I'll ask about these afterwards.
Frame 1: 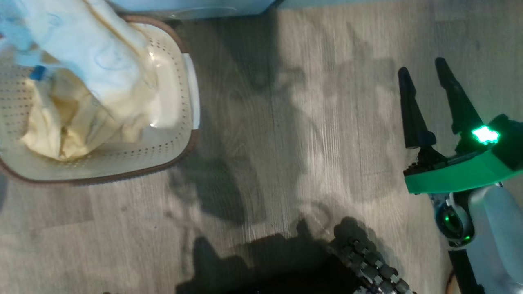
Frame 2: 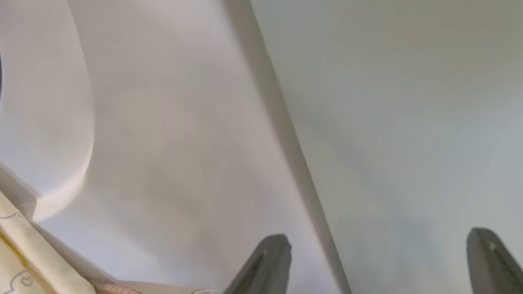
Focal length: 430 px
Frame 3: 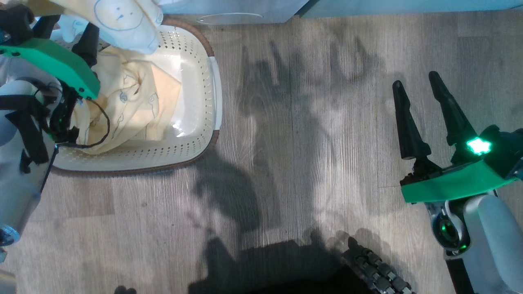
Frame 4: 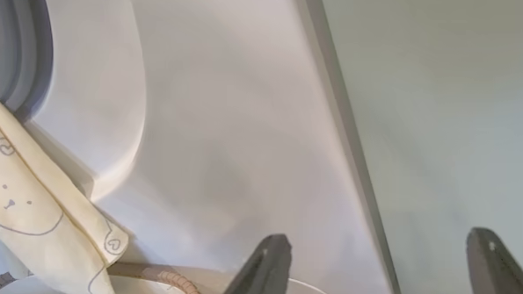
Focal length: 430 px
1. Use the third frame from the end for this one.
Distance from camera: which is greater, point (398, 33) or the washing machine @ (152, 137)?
washing machine @ (152, 137)
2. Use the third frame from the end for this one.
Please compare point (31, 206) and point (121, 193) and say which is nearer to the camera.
point (121, 193)
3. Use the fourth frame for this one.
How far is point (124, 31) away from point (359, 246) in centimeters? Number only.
20.4
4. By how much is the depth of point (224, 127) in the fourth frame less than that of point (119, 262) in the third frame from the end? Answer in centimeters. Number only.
14.4
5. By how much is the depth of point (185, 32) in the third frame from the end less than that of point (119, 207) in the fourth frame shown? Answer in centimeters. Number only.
16.2
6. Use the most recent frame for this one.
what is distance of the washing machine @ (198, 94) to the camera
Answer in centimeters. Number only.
25.4
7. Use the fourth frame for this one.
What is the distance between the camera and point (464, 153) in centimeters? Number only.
21.4
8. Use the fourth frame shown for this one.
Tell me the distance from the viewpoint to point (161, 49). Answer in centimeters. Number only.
24.0
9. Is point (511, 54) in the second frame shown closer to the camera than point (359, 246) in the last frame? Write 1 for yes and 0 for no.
1
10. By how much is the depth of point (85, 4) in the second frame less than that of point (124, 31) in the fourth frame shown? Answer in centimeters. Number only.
4.3
